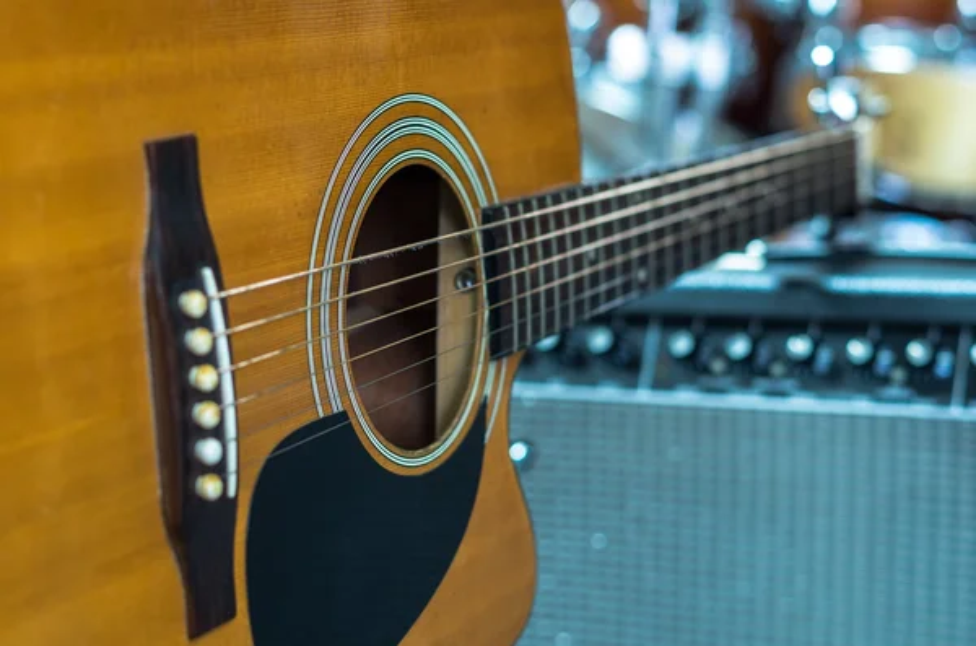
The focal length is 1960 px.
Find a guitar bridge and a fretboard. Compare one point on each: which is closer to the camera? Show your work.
Guitar bridge: pixel (192, 386), depth ≈ 57.4 cm
Fretboard: pixel (649, 230), depth ≈ 79.1 cm
Depths: 57.4 < 79.1
Answer: guitar bridge
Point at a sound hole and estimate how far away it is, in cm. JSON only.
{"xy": [412, 313], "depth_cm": 68.9}
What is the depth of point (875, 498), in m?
0.988
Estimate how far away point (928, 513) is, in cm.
98.6
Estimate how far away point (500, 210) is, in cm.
70.2
